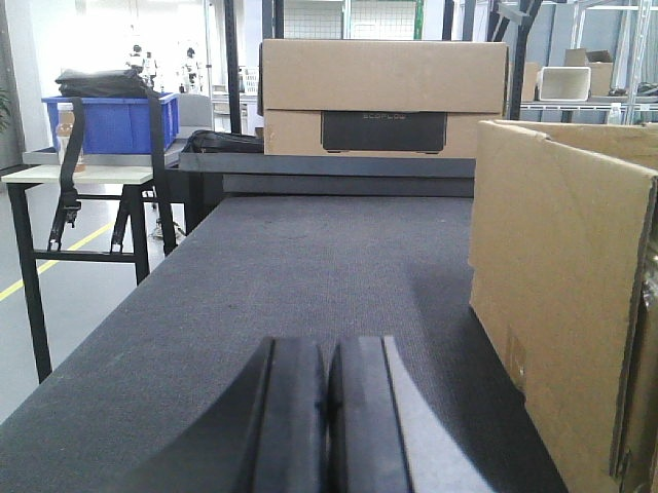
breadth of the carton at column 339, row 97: 0.2 m
